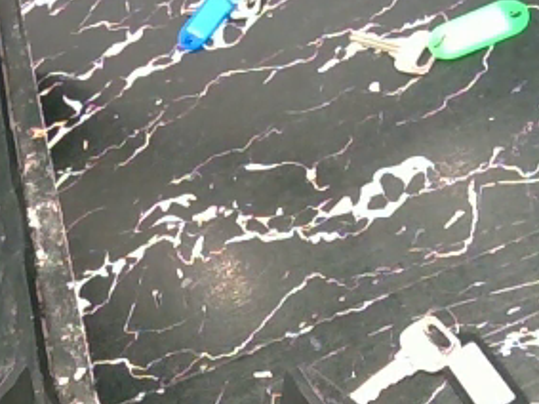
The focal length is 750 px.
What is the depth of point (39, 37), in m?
0.54
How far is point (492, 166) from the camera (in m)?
0.35
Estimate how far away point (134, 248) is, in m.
0.42
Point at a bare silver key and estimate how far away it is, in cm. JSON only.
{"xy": [410, 50], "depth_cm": 39.0}
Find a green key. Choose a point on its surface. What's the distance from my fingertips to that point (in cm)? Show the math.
Where the fingertips would meet: pixel (155, 385), depth ≈ 14.9 cm
Green key: pixel (473, 31), depth ≈ 37.4 cm
Ahead = object depth − fingertip depth = 37.4 − 14.9 = 22.5 cm
Right of the fingertips ≈ 15.8 cm
Down from the fingertips ≈ -14.8 cm
Straight-line distance = √(ahead² + right² + down²) = √(22.5² + 15.8² + (-14.8)²) = 31.2 cm
